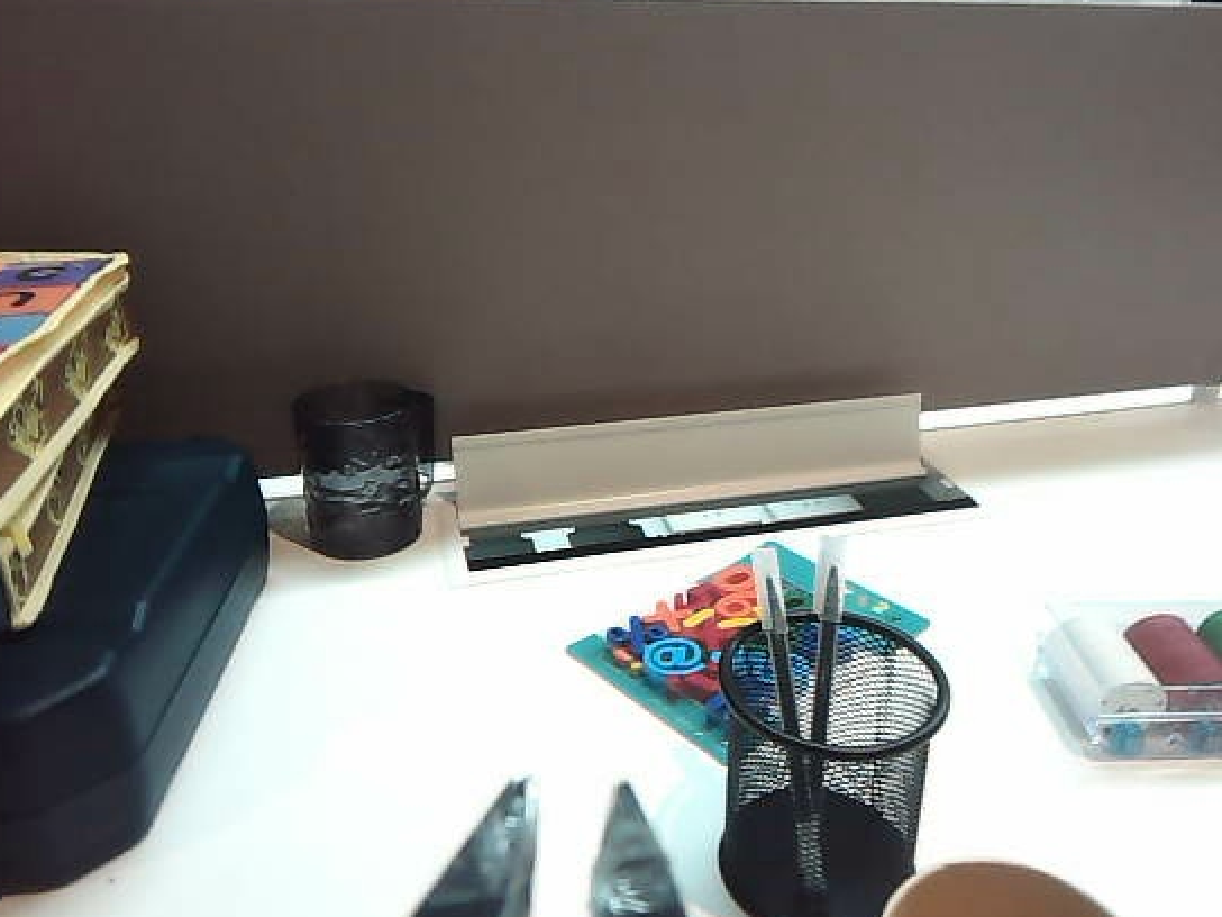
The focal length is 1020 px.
The black mug seen at <362, 466> is approximately 0.08 meters in width.
Along its longest axis, the black mug seen at <362, 466> measures 0.12 meters.
Going straight from the pen container seen at <827, 774> to the black mug seen at <362, 466> covers 0.39 meters.
